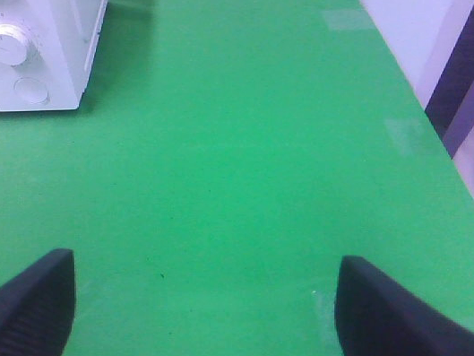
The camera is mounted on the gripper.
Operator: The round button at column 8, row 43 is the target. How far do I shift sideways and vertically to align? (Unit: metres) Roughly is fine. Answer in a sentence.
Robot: In the wrist camera view, aligning the jaws with the round button at column 8, row 43 takes a move of 0.19 m to the left and 0.03 m up.
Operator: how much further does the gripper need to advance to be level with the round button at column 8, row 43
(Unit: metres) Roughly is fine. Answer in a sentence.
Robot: Only counting the approach direction, the round button at column 8, row 43 is forward of the fingertip plane by 0.35 m.
